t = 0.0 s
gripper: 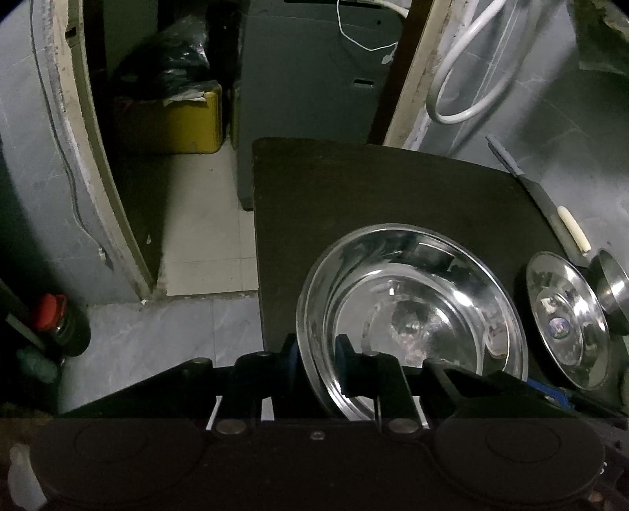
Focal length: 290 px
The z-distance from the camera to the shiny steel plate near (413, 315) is 19.3 cm.
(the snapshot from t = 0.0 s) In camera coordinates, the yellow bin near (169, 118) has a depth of 114.2 cm.
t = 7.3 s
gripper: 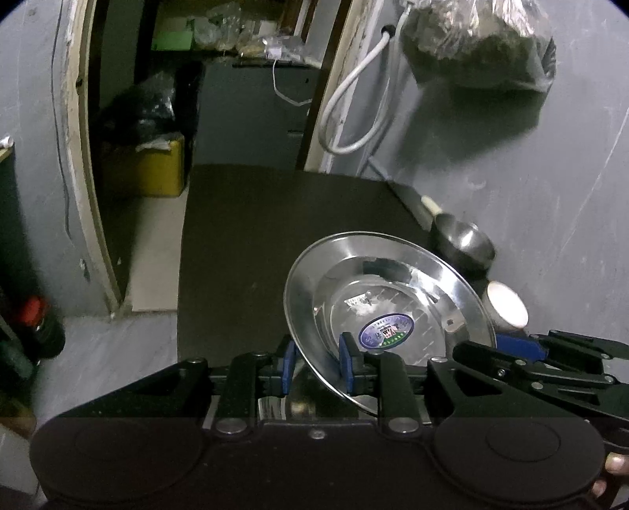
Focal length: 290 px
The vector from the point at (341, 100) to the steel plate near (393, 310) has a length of 70.8 cm.
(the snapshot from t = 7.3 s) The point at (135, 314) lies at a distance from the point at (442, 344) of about 118.3 cm.
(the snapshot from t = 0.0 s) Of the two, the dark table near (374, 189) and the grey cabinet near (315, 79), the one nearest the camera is the dark table.
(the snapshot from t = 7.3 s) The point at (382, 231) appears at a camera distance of 47.1 cm.
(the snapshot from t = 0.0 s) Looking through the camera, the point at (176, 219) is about 113.3 cm away.
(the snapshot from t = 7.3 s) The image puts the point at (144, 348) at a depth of 93.5 cm.
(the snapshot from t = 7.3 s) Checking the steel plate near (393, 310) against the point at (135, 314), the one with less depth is the steel plate near (393, 310).
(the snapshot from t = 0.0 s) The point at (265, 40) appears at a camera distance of 63.7 cm.
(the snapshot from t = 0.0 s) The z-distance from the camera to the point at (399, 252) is 20.5 cm.
